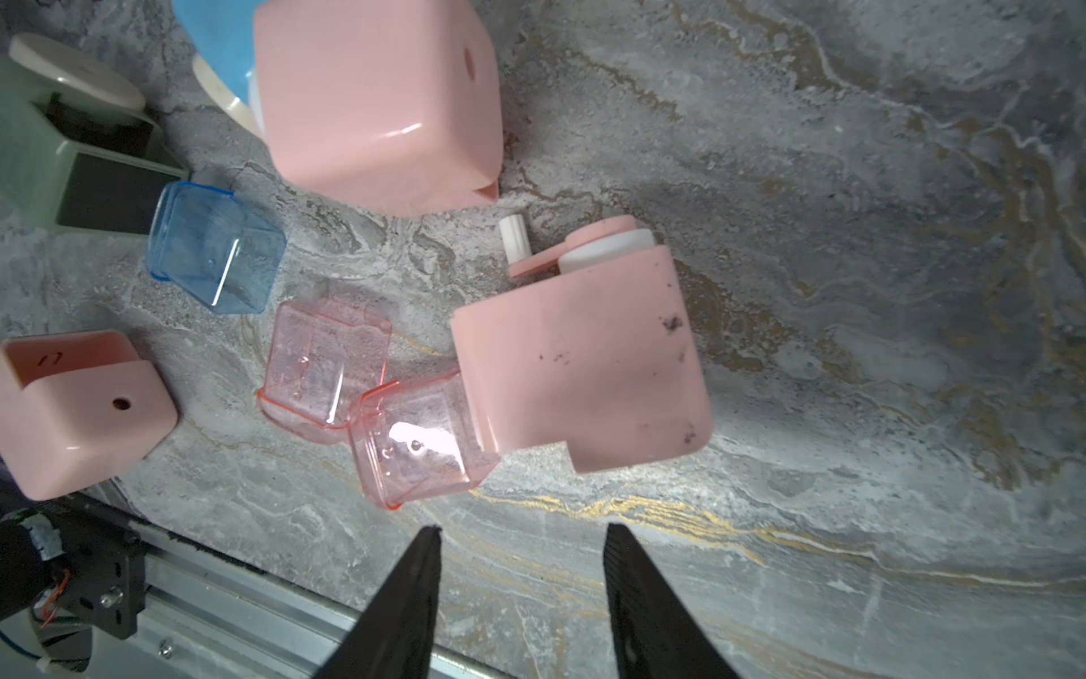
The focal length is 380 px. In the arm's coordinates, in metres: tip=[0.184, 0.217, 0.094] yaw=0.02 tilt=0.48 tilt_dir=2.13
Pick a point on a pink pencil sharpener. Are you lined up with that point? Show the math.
Pink pencil sharpener: at (581, 364)
Where the gripper would land: (577, 437)
Error right in the picture ≈ 0.008 m
Error up in the picture ≈ 0.040 m
Picture right, in the arm's axes = (cos(yaw), sin(yaw)) = (cos(0.02), sin(0.02)) = (1.000, 0.020)
Picture up, in the arm's axes = (-sin(yaw), cos(yaw)) = (-0.020, 1.000)
Move = error right × picture right + error up × picture up = 0.008 × (1.000, 0.020) + 0.040 × (-0.020, 1.000) = (0.007, 0.040) m
New position = tip + move = (0.184, 0.217) + (0.007, 0.040) = (0.191, 0.257) m
Length of the move = √(0.007² + 0.040²) = 0.041 m
Lined up (within 0.02 m)? 0.041 ≥ 0.02, so no
